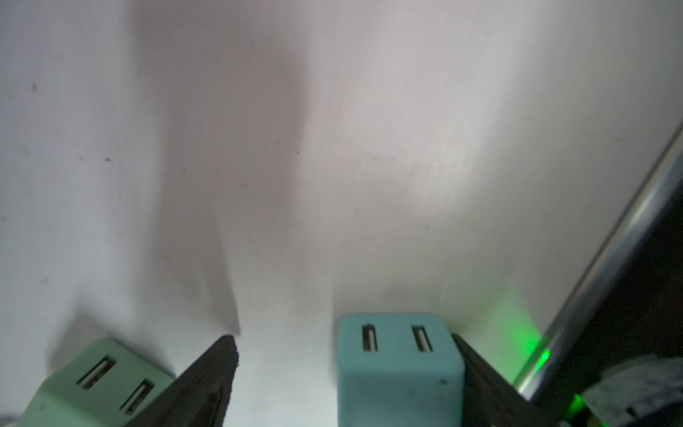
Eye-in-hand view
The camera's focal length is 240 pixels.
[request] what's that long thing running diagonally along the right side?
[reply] it looks like a shiny metal rail or edge at the border of the pale surface.
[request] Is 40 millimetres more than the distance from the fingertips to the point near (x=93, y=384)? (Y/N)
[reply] N
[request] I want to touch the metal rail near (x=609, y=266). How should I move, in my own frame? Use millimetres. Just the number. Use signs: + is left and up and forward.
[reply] [-94, 34, 3]
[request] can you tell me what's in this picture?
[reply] it's a blurry close-up of a pale, speckled surface with two teal-green blocks with paired slots along the bottom, dark parts beside them, and a metal edge with a green glow on the right.
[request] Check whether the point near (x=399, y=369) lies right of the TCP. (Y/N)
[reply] Y
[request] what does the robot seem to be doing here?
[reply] it's hard to tell from this one frame, but it seems to be working close over a pale surface, maybe handling one of the small blocks there.
